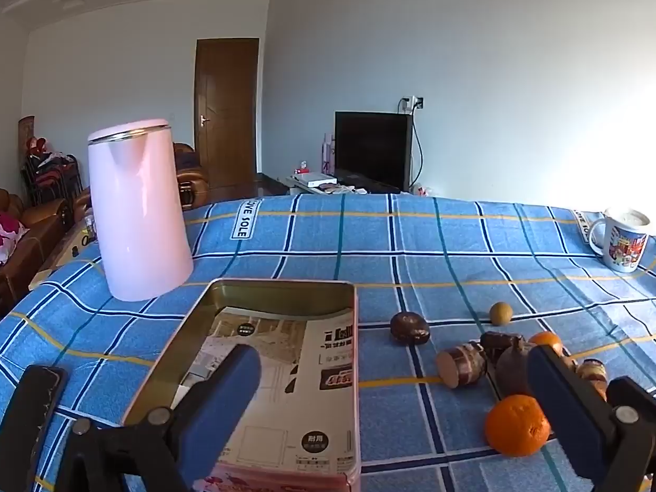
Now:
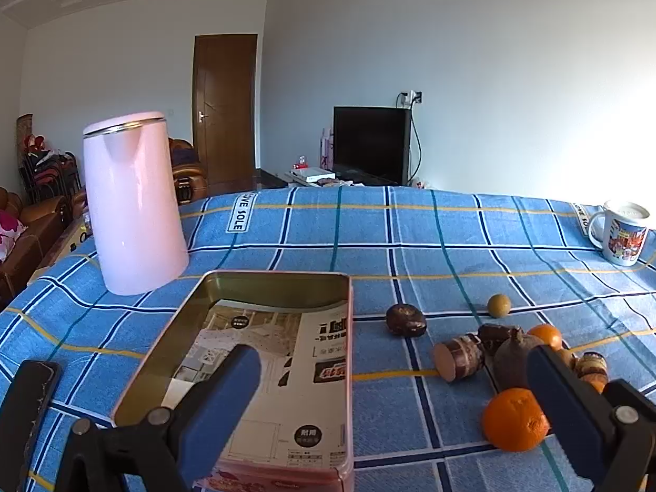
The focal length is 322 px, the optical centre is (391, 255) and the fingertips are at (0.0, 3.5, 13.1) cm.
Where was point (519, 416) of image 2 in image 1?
[521, 422]
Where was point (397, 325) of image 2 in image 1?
[401, 333]
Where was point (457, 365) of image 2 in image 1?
[460, 373]
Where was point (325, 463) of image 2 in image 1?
[332, 468]
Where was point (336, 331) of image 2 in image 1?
[342, 338]
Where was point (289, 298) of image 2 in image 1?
[294, 306]
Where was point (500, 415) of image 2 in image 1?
[502, 421]
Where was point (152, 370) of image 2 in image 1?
[160, 377]
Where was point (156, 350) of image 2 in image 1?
[164, 358]
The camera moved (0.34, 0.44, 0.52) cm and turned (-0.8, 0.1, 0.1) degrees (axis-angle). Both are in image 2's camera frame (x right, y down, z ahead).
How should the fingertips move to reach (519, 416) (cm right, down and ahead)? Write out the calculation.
Same point in image 1: (521, 422)
Lens distortion: too large to triangulate
Depth by eye: about 17.5 cm
Right of the camera: about 8.1 cm
Down from the camera: about 10.2 cm
Offset = (right, down, depth) - fingertips = (8.1, 10.2, 17.5) - (0.0, 3.5, 13.1) = (8.1, 6.7, 4.4) cm
Between the fingers? no
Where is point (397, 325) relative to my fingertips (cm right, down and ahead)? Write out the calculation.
Same point in image 1: (401, 333)
Lens distortion: small
Without the rotation = (401, 333) rotated by (0.8, -0.1, -0.1) degrees = (401, 328)
Parallax in x = 401 - 397 = 4 px, too small to triangulate
Depth by eye: about 28.4 cm
Right of the camera = (x - centre x) * depth / focal length = (397 - 391) * 28.4 / 322 = 0.5 cm
Down from the camera = (y - centre y) * depth / focal length = (325 - 255) * 28.4 / 322 = 6.2 cm
Offset = (right, down, depth) - fingertips = (0.5, 6.2, 28.4) - (0.0, 3.5, 13.1) = (0.5, 2.7, 15.3) cm
Between the fingers? no
